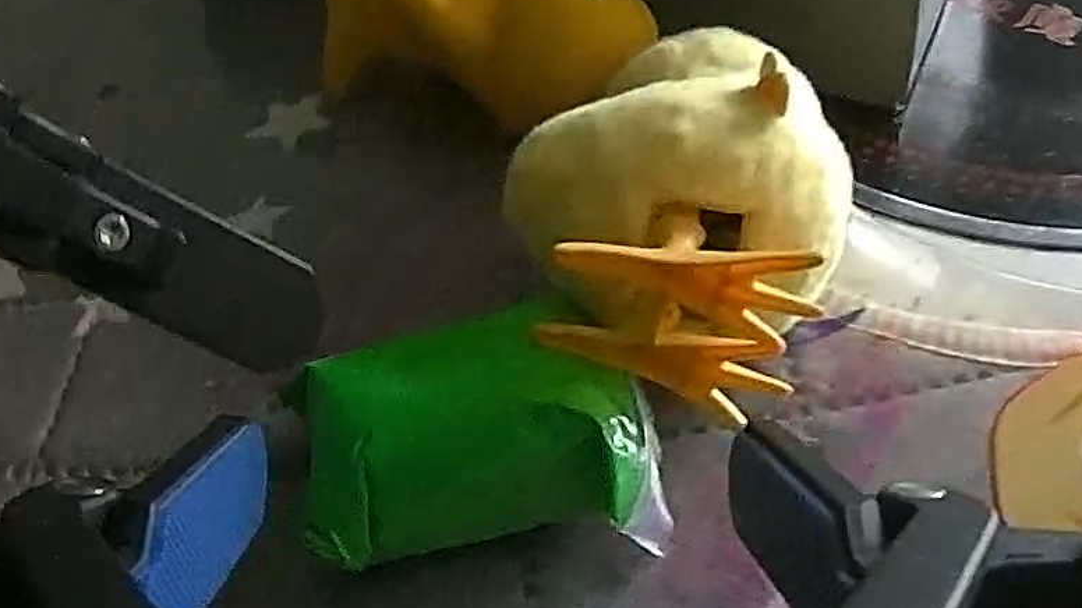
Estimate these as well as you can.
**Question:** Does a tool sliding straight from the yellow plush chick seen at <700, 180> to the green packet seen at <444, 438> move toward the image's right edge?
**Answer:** No.

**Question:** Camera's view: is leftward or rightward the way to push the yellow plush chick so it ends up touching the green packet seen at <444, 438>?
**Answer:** Leftward.

